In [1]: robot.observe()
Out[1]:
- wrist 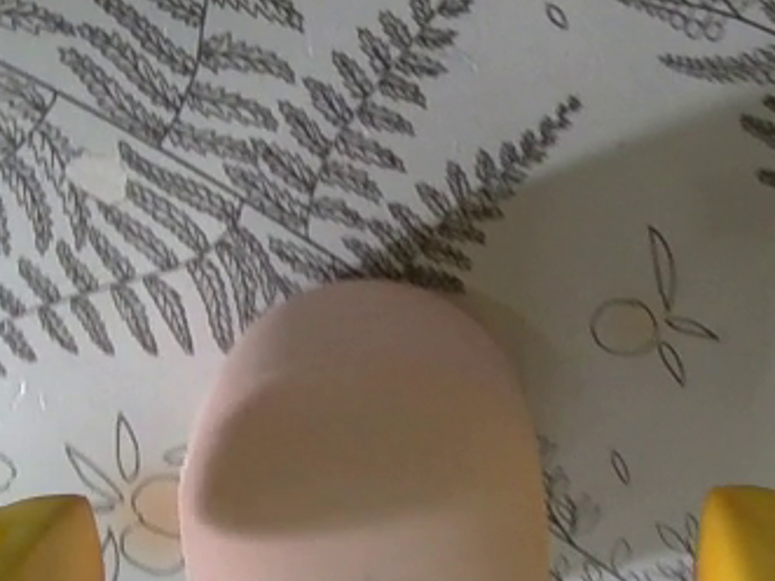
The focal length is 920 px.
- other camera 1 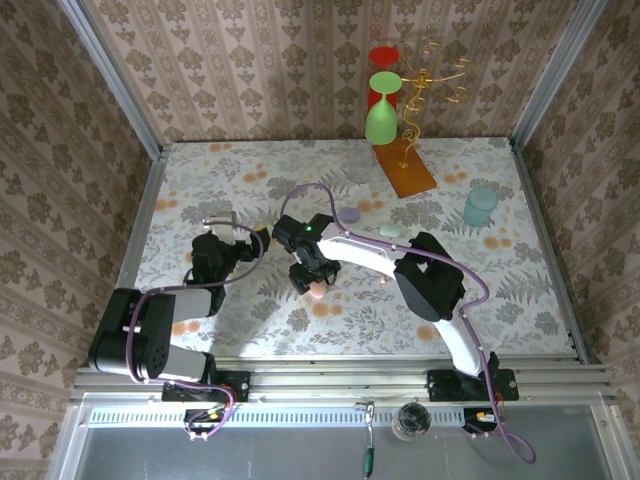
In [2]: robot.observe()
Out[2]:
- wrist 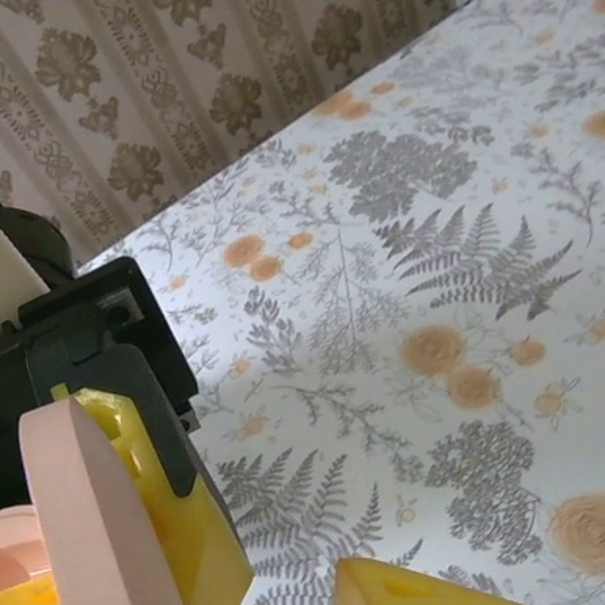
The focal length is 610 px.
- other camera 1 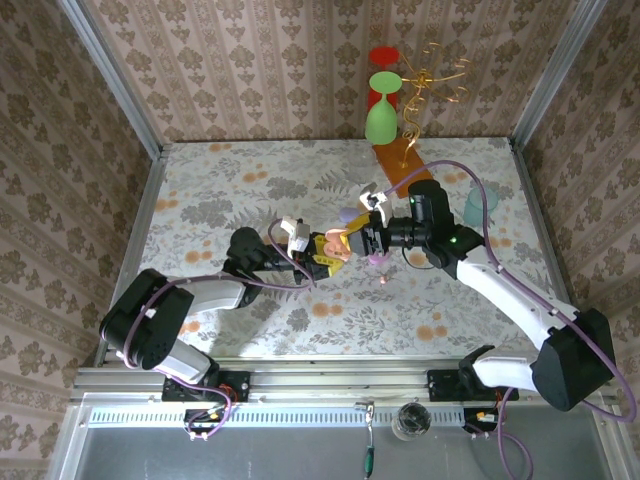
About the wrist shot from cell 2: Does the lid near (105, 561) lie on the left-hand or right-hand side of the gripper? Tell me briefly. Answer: From what I can see, left.
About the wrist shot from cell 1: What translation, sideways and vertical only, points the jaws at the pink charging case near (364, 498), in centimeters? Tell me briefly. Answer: Adjust 0.4 centimetres left and 0.3 centimetres up.
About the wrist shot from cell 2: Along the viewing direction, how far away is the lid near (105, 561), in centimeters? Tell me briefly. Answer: Maybe 7.4 centimetres.
